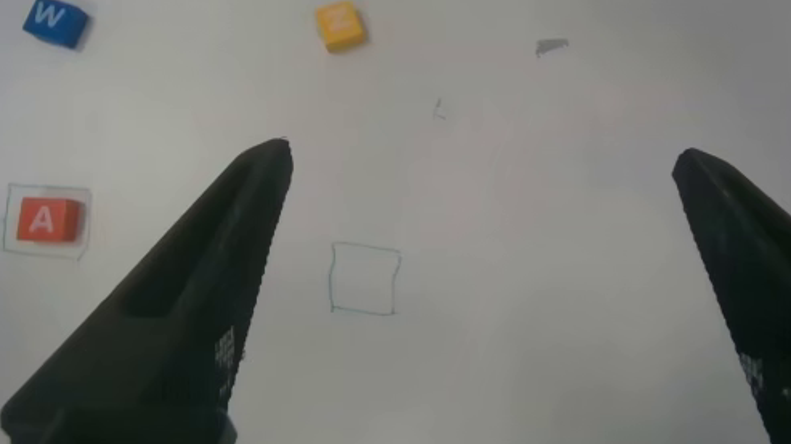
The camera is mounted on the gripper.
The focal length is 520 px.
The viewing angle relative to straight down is 4 degrees.
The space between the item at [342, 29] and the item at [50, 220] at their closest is 20.8 cm.
